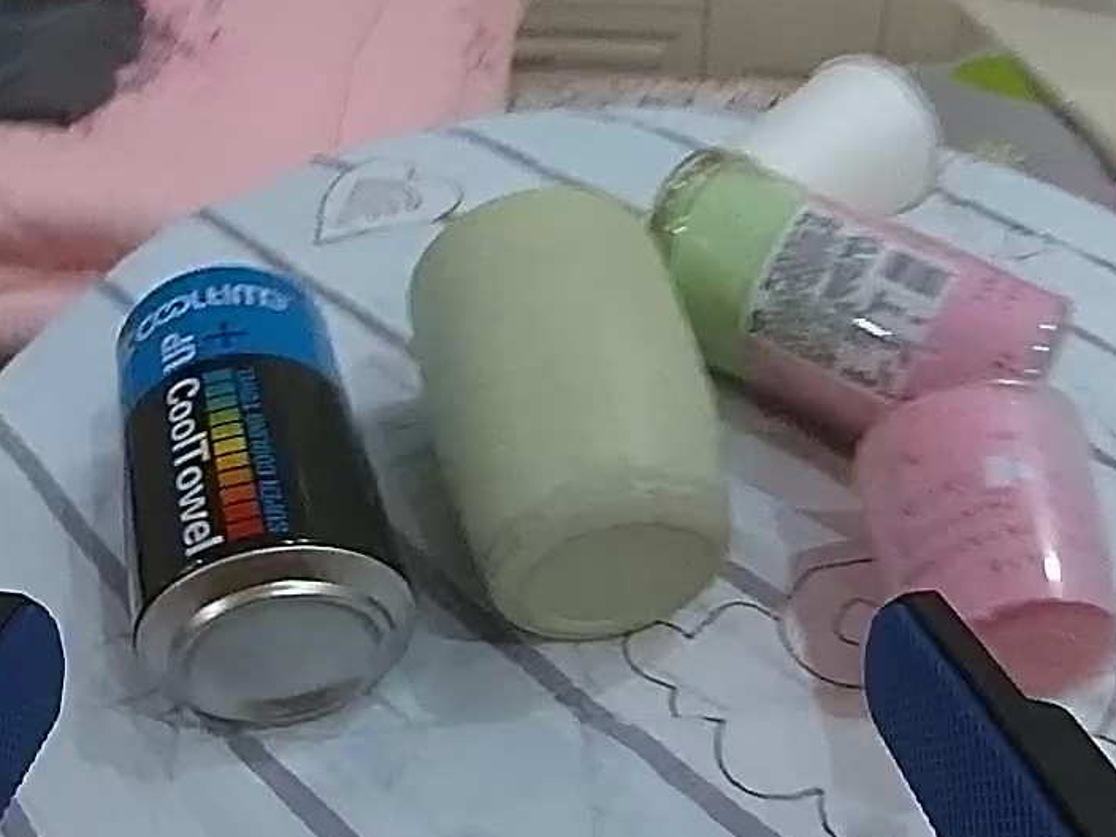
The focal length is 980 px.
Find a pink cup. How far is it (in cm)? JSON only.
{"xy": [994, 528], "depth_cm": 19.0}
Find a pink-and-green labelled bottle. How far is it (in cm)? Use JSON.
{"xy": [842, 287], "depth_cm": 26.3}
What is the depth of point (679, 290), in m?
0.295
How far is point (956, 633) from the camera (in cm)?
9.3
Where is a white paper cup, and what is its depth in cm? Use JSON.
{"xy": [850, 129], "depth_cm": 35.3}
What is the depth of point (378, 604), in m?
0.202
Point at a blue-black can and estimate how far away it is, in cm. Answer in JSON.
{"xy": [251, 479], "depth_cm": 20.3}
